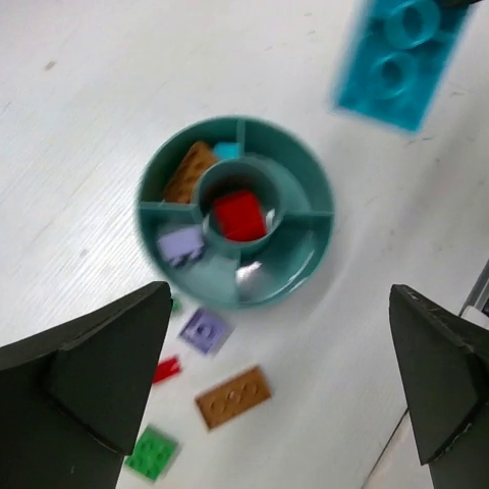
the depth move for the brown brick at (189, 171) to reach the blue brick at (399, 59), relative to the camera, is closer
the depth move for the red brick at (239, 214) to reach the blue brick at (399, 59), relative to the camera, is closer
versus the purple brick at (182, 245), the blue brick at (399, 59) in camera depth: closer
Best lateral move for the gripper to line up with the brown brick at (189, 171): left.
Horizontal side of the red brick at (239, 214) where the fingertips appear: right
Horizontally in the image, the blue brick at (399, 59) is, relative to the purple brick at (182, 245), to the right.
Looking at the image, the brown brick at (189, 171) is positioned relative to the purple brick at (182, 245) in this vertical direction: up.
The answer for where the purple brick at (182, 245) is vertically in the image relative to the blue brick at (399, 59) is down.
